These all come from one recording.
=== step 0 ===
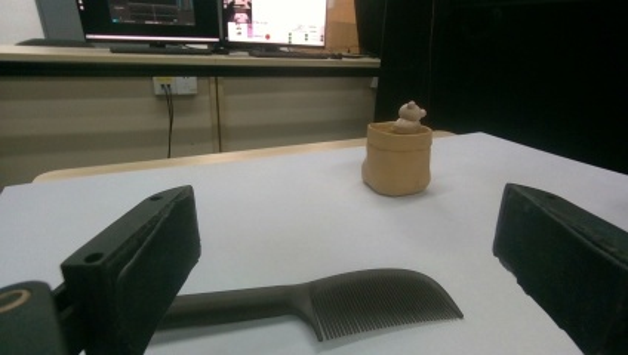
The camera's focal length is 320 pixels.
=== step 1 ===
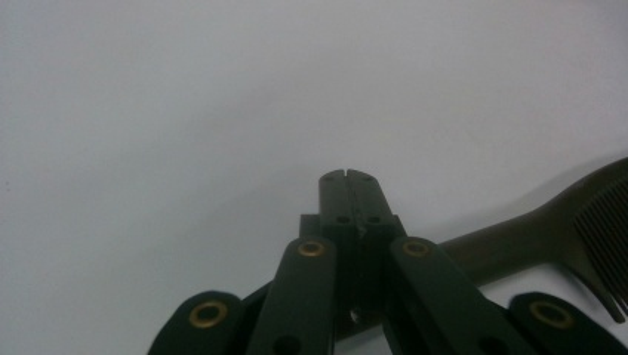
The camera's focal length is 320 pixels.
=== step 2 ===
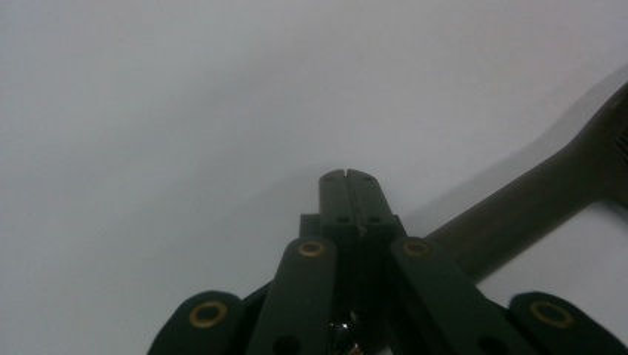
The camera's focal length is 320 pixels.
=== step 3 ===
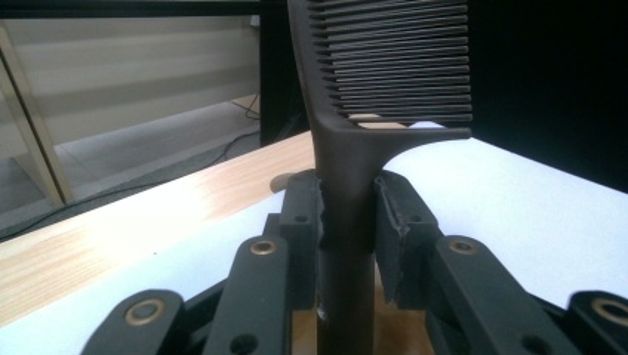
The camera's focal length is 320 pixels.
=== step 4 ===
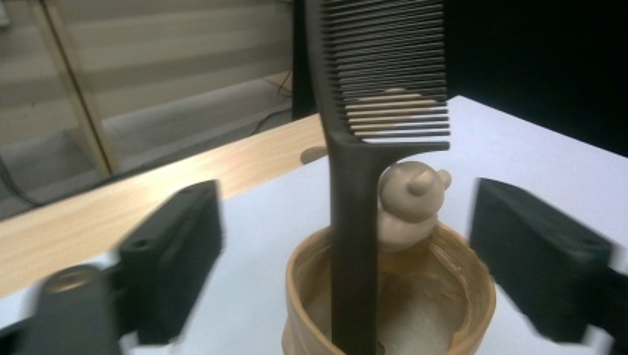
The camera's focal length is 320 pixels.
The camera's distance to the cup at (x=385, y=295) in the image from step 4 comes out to 0.17 m.
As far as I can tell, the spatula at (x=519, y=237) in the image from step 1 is 0.10 m from the camera.
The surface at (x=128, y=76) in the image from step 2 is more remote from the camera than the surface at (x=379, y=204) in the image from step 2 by 0.06 m.
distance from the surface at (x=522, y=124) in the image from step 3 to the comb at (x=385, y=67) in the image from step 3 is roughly 0.71 m
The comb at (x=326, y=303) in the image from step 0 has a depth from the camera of 0.22 m.
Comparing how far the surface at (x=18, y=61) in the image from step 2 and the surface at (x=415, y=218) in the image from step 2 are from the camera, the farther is the surface at (x=18, y=61) in the image from step 2.
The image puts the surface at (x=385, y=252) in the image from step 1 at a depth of 0.08 m.
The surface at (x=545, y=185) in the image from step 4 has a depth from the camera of 0.30 m.
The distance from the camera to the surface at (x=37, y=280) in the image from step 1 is 0.12 m.
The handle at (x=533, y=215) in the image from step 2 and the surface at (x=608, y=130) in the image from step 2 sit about 0.03 m from each other.
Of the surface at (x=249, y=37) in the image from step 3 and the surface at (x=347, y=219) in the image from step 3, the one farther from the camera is the surface at (x=249, y=37) in the image from step 3.
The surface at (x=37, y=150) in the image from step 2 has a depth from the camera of 0.13 m.
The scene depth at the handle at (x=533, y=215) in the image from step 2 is 0.10 m.
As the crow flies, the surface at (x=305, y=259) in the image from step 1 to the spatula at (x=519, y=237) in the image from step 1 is 0.07 m.
